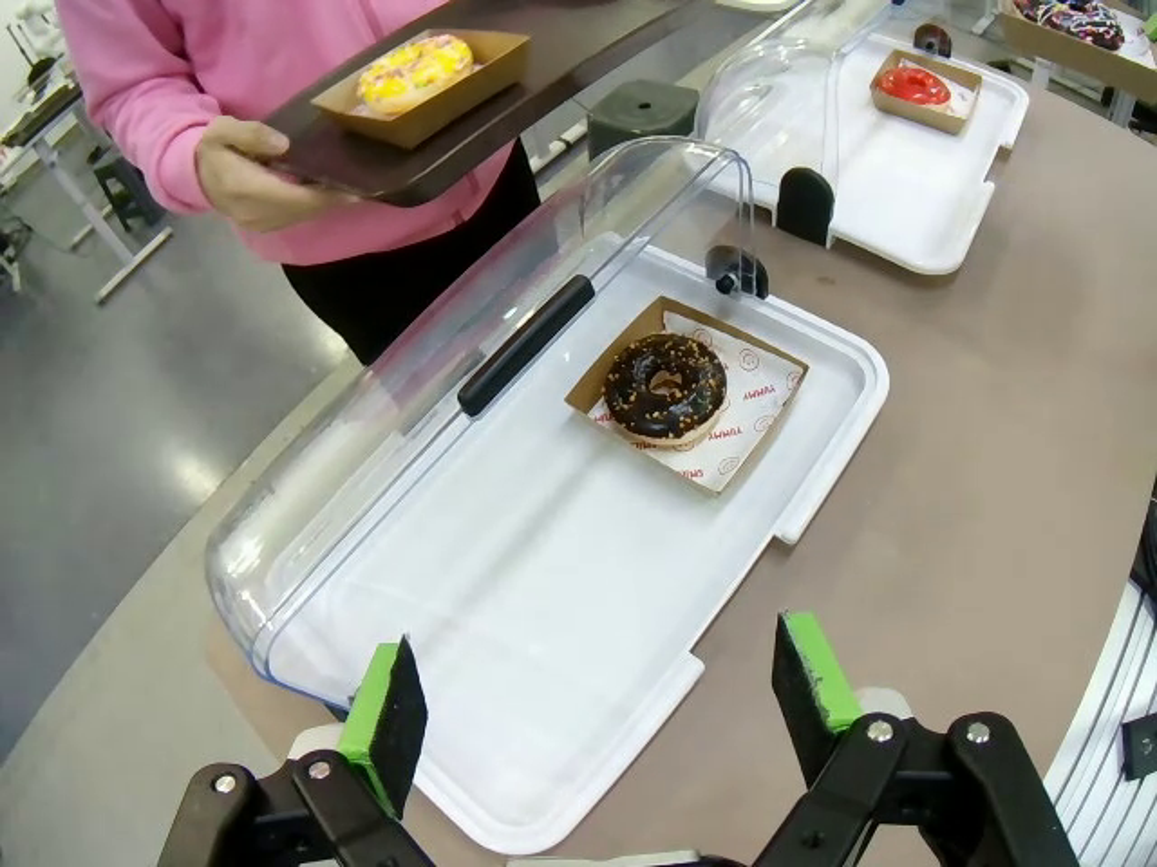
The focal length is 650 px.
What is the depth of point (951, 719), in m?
0.358
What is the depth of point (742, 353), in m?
0.503
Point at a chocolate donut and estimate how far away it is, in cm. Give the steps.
Pixel: (664, 387)
Edge pixels: (607, 372), (720, 404)
Size in pixels = √((720 − 607)² + (404 − 372)²) = 117 px
True size ≈ 9.0 cm
Depth = focal length × true size ÷ size in pixels = 650 × 9.0 ÷ 117 = 50.0 cm
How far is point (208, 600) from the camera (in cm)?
152.0
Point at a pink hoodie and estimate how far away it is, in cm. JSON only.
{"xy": [163, 64], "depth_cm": 41.3}
